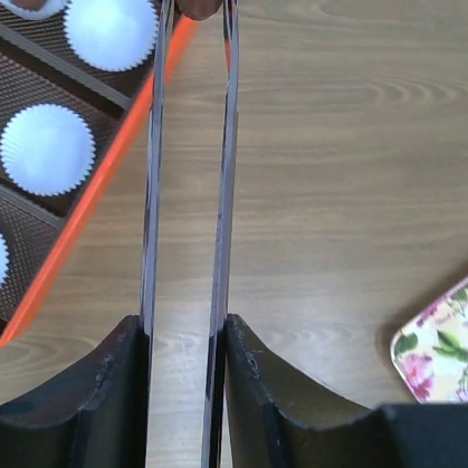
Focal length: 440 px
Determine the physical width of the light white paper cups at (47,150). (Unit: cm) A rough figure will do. 7 cm
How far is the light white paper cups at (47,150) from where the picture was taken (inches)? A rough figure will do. 13 in
